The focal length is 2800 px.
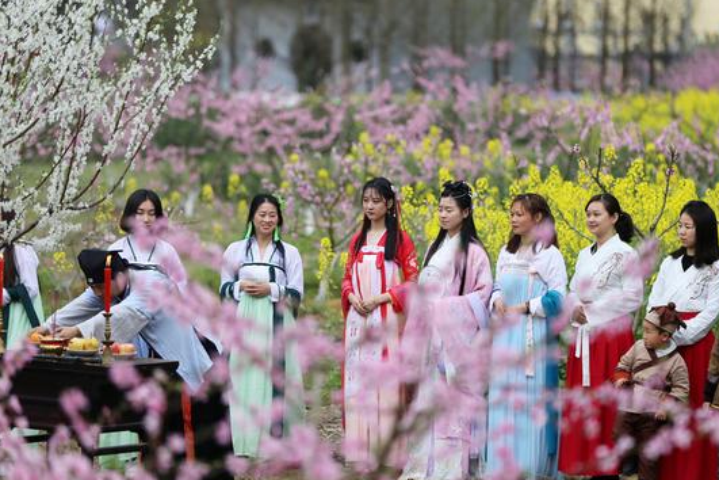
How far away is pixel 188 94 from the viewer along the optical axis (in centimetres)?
4526

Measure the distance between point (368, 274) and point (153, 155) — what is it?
25.2 metres

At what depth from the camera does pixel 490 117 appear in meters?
39.8

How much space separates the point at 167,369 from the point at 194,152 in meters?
29.8

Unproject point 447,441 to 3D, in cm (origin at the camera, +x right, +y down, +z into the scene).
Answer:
(49, 112, 1563)

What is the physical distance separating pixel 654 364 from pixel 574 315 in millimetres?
700

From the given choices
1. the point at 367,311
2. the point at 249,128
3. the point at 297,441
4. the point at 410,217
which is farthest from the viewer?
the point at 249,128

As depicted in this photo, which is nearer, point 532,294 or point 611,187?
point 532,294

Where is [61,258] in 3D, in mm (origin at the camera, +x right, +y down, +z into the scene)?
(-2415, 148, 22733)

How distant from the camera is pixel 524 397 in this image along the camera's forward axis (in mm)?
15222

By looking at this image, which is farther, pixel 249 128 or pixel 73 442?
pixel 249 128

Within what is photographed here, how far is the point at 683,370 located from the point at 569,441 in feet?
3.56

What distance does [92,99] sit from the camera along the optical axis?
524 inches

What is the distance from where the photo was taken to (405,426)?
716cm

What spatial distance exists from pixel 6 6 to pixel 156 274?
1.54 m

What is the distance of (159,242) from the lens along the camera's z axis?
15.3m

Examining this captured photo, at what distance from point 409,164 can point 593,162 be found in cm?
596

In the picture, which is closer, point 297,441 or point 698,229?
point 297,441

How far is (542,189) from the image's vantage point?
20177 mm

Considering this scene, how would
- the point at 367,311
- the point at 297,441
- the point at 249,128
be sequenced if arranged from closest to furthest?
the point at 297,441, the point at 367,311, the point at 249,128

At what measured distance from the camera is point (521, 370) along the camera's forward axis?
50.3 ft

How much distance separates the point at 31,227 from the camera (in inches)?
482

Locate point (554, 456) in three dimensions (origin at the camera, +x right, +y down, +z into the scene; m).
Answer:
(1.08, 1.20, 15.53)
